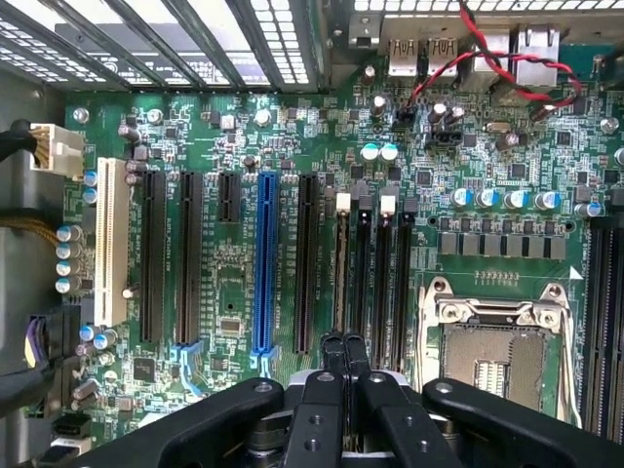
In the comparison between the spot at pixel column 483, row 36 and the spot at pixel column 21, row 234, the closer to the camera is the spot at pixel column 483, row 36.
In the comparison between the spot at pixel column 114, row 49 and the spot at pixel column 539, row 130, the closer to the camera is the spot at pixel column 114, row 49.
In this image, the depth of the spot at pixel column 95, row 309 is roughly 20.3 cm.
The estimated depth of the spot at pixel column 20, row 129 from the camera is 18.7 cm.
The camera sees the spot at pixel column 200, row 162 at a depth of 20.2 cm.
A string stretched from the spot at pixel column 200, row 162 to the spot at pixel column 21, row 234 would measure 9.5 cm.
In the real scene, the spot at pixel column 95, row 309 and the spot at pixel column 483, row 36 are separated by 22.8 cm, point to point.
